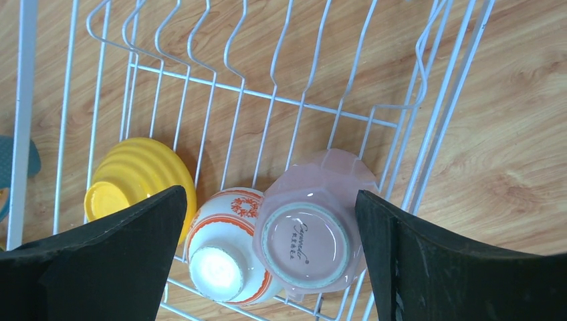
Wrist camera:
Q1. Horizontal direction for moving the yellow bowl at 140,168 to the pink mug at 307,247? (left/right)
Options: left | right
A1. right

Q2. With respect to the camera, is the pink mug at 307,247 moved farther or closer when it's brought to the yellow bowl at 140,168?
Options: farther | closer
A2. farther

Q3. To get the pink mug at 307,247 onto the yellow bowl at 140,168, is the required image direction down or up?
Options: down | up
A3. up

